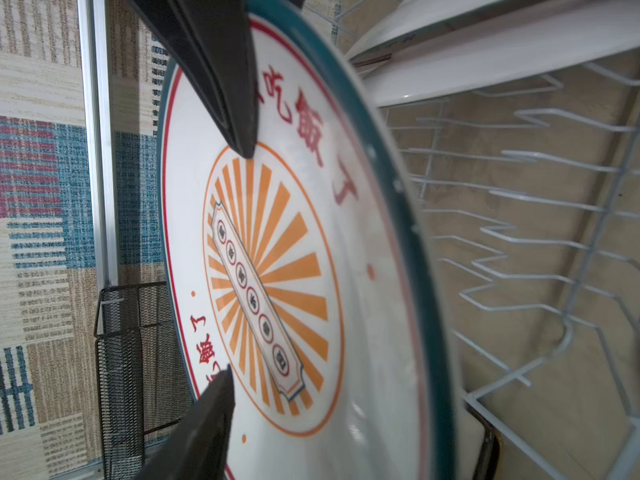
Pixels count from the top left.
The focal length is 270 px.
How far is the point at (382, 450) to the point at (57, 61)? (in mm) Format: JSON Answer: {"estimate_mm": 547}
Give the depth of the point at (382, 450) relative to the camera. (in mm) Format: JSON Answer: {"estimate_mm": 68}
Check which of the point at (122, 201) and the point at (541, 402) is farther from the camera. Format: JSON Answer: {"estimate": "point at (122, 201)"}
Camera-to-point at (578, 208) range? (in mm) Format: JSON Answer: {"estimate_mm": 228}
At what distance from the camera does the point at (57, 61) appear? (in mm) Format: JSON Answer: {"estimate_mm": 340}
Which lies at the greater depth: the point at (583, 223) or the point at (45, 179)? Format: JSON Answer: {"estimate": "point at (45, 179)"}
